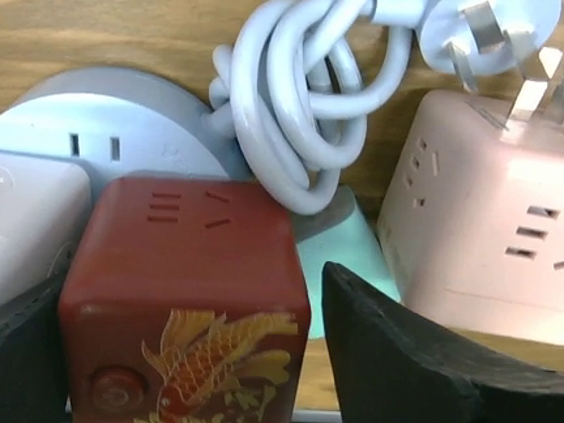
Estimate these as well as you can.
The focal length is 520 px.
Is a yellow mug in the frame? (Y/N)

N.

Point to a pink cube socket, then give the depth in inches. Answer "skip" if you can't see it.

x=513, y=229, 5.3 inches

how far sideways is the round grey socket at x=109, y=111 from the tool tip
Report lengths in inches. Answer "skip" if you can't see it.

Left 1.1 inches.

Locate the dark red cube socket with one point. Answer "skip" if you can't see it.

x=180, y=313

